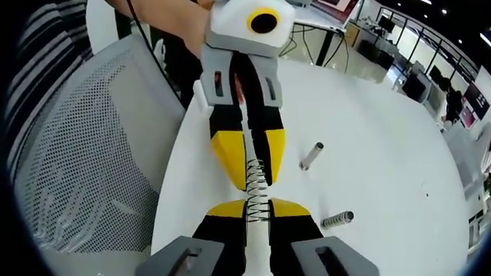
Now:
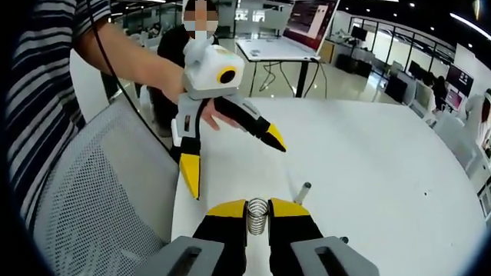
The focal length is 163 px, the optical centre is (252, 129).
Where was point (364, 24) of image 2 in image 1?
[393, 17]
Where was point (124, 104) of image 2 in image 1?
[136, 38]
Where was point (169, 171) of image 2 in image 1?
[173, 112]
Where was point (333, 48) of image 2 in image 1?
[358, 32]
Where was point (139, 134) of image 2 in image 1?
[148, 71]
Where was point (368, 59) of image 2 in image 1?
[391, 52]
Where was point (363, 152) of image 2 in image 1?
[378, 133]
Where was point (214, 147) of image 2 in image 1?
hidden
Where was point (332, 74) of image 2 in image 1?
[354, 55]
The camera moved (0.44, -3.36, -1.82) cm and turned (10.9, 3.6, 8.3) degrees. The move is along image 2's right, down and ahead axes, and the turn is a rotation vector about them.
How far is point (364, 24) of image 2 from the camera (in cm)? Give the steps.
Match in image 1: (393, 17)
Lens distortion: too large to triangulate
Estimated depth ~ 366.5 cm
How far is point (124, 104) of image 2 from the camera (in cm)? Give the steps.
Match in image 1: (136, 38)
Lens distortion: too large to triangulate
Estimated depth ~ 19.0 cm
